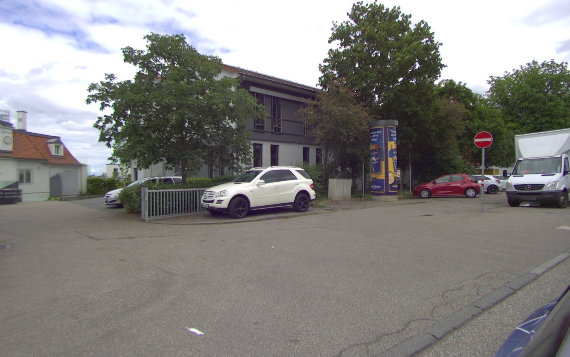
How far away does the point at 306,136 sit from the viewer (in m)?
24.0

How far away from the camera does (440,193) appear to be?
67.1 feet

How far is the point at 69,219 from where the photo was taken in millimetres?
11502

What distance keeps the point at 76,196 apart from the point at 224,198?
17.3 m

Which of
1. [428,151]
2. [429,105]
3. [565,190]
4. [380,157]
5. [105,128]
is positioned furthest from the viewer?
[428,151]

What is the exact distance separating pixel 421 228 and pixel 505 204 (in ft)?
29.9

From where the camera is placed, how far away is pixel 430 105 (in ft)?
71.8

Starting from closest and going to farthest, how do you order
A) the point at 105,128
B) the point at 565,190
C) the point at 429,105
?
the point at 105,128 → the point at 565,190 → the point at 429,105

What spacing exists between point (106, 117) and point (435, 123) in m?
21.2

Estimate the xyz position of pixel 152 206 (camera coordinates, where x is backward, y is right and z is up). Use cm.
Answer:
(-1171, -500, -100)

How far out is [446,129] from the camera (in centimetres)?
2385

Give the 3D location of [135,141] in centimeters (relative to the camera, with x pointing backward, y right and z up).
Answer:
(-1220, -591, 143)

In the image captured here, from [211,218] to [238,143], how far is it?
15.6ft

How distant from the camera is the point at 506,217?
10.5 metres

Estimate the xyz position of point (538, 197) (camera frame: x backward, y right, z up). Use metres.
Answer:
(-13.66, 10.71, -0.76)

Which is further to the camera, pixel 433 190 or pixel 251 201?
pixel 433 190

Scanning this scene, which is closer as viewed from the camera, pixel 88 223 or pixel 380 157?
pixel 88 223

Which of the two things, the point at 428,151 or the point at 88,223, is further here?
the point at 428,151

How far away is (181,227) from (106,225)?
2825 millimetres

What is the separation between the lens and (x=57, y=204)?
59.9 feet

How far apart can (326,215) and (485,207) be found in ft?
22.1

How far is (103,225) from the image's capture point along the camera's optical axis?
33.3 ft

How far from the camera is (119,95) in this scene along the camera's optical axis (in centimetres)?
1104
